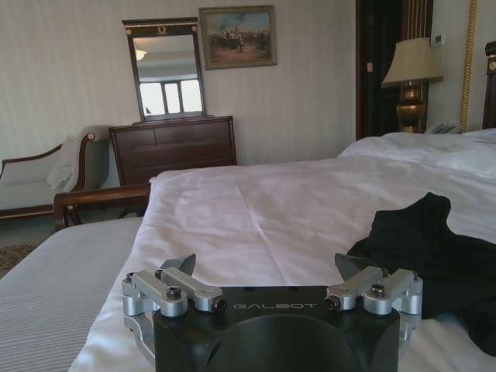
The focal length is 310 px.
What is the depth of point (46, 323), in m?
0.713
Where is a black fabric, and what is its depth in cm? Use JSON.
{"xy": [411, 238], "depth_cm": 48.0}
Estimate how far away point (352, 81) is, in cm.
358.7
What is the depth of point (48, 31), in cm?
292.3
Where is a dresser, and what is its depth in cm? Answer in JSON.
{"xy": [150, 149], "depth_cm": 287.7}
